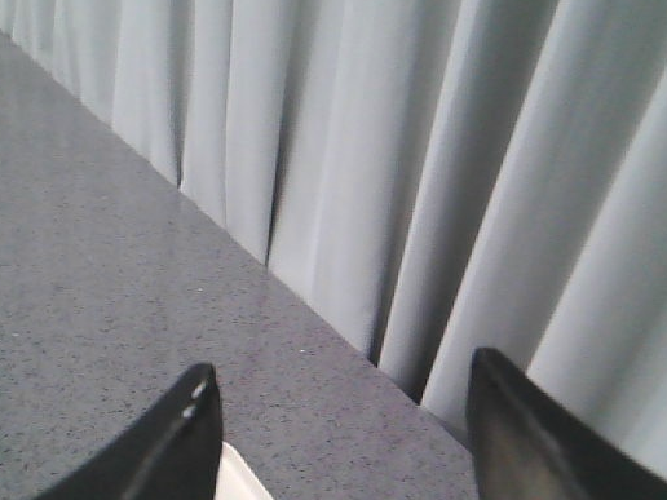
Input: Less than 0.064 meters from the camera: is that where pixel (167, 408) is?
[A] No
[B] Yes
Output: A
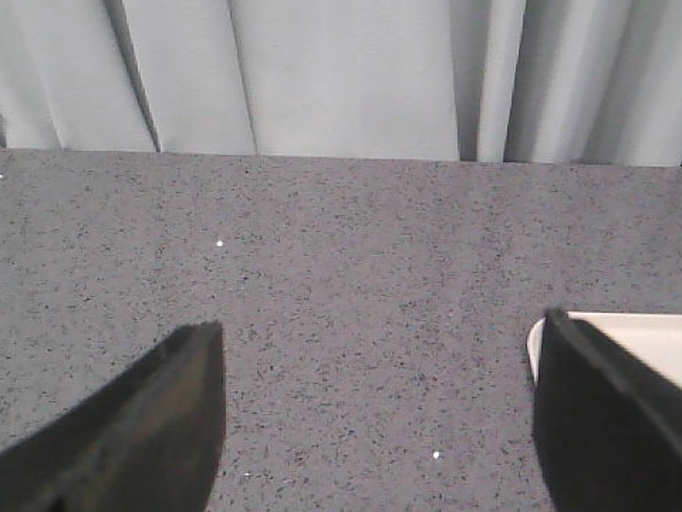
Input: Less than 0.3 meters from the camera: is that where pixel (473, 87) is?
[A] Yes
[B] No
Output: B
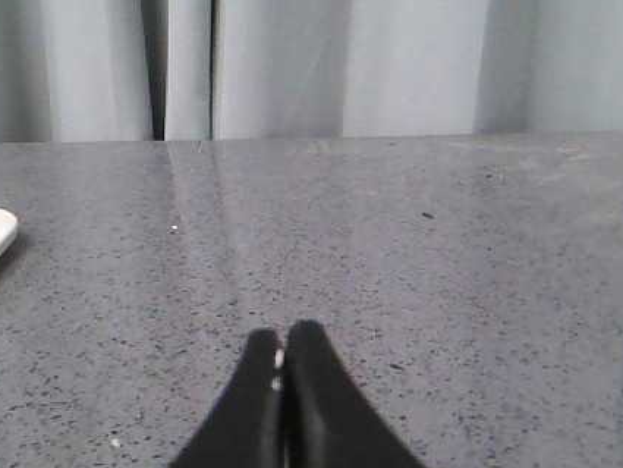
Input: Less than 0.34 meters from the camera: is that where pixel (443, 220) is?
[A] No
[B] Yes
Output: A
